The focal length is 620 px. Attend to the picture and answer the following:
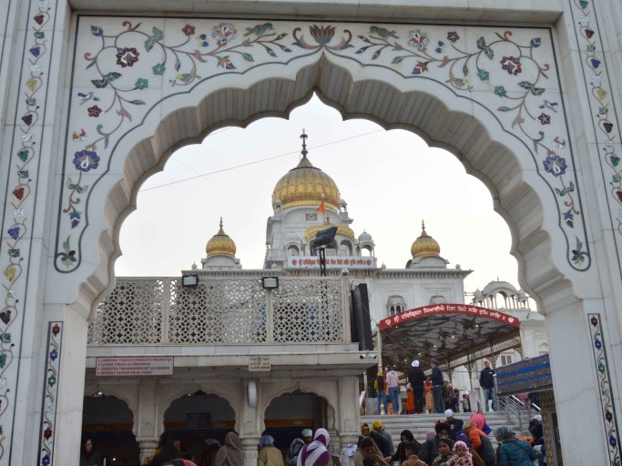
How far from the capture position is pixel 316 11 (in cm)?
412

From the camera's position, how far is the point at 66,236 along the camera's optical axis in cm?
356

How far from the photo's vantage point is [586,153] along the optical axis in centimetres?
399

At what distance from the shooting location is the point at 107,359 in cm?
838

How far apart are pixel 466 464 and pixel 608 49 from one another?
10.2ft

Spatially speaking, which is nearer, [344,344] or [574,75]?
[574,75]

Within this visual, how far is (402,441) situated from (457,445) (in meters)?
1.41

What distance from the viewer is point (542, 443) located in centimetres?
896

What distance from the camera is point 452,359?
18.5 metres

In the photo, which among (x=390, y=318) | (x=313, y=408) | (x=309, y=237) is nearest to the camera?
(x=313, y=408)

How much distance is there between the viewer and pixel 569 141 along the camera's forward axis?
408 cm

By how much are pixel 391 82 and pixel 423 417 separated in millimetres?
9942

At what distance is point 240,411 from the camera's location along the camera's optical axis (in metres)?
9.48

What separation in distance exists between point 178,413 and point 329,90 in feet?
28.4

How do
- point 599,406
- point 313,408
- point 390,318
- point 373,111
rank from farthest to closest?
point 390,318
point 313,408
point 373,111
point 599,406

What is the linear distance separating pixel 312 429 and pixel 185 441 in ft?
7.89

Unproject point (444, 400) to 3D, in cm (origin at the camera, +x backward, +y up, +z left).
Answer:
(-1415, -381, -305)

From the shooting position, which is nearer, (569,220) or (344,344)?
(569,220)

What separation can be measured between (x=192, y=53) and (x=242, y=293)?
19.1ft

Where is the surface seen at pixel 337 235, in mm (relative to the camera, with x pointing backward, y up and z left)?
(-32184, -123, -1361)

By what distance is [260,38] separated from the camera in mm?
4112

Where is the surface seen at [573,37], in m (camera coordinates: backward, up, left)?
(-4.21, 1.30, -1.75)

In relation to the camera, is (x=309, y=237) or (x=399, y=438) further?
(x=309, y=237)
